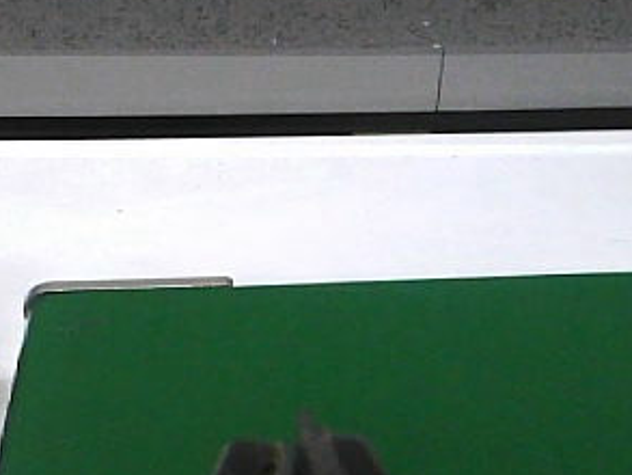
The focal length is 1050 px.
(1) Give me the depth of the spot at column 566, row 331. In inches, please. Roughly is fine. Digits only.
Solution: 15
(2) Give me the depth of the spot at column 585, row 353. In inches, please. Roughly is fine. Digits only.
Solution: 15
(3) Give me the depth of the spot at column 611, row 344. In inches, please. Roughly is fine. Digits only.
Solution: 15
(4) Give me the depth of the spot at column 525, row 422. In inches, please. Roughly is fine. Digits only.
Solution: 14
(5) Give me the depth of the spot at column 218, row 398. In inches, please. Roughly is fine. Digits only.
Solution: 14
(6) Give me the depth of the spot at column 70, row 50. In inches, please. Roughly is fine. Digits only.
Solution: 22
